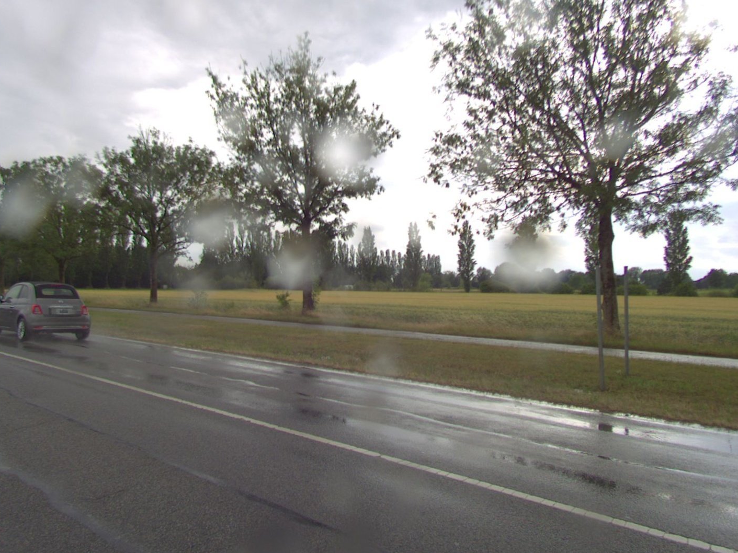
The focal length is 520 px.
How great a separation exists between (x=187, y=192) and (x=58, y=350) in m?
21.3

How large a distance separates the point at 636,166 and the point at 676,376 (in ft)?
26.2

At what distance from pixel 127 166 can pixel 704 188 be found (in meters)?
27.9

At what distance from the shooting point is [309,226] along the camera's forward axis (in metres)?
24.3

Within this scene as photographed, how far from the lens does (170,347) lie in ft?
42.1

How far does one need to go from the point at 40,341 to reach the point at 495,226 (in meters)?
12.0

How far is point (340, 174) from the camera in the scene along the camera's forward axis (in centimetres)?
2488

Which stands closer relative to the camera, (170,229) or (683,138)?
(683,138)

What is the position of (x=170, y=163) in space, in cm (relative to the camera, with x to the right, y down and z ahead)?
(-1248, -686, 3192)

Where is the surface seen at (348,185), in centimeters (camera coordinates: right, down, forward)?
(-93, -388, 2273)

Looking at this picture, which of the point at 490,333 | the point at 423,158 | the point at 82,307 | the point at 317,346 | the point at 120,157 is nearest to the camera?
the point at 82,307

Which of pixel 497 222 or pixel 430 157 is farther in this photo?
pixel 497 222

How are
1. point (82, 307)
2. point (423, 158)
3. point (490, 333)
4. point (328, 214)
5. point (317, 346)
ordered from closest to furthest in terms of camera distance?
point (82, 307) → point (317, 346) → point (423, 158) → point (490, 333) → point (328, 214)

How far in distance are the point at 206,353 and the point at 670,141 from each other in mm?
13440

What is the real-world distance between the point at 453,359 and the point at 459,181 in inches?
260

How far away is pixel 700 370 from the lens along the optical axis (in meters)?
10.2

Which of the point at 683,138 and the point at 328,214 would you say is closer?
the point at 683,138

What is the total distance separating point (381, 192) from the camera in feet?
77.5

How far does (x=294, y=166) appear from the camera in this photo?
22.8 meters

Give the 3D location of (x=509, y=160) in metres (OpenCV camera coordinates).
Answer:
(4.01, -3.24, 15.30)

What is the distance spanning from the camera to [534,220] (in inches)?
827

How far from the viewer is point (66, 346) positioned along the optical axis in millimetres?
11683

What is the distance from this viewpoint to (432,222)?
703 inches
